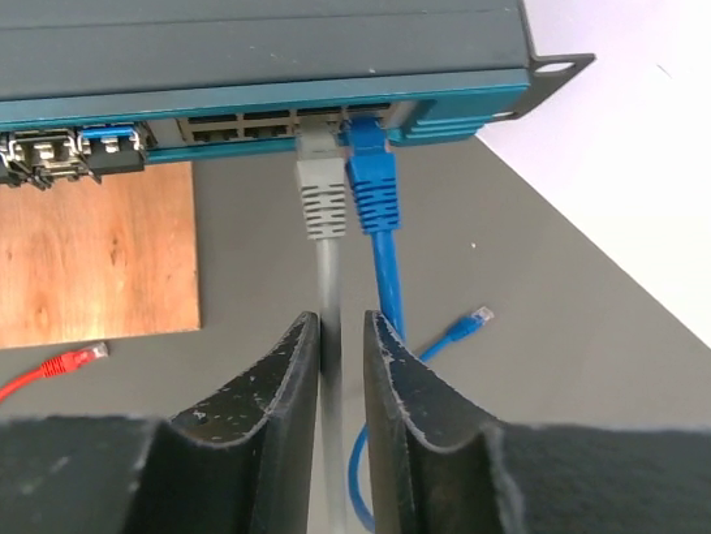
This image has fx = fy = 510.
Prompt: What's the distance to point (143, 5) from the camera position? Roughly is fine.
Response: The depth is 4 inches.

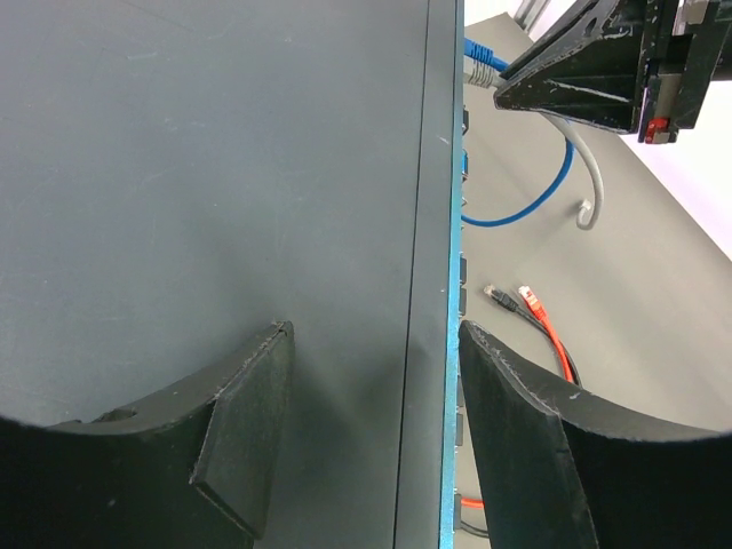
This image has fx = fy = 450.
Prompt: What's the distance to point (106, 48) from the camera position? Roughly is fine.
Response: The depth is 7 inches.

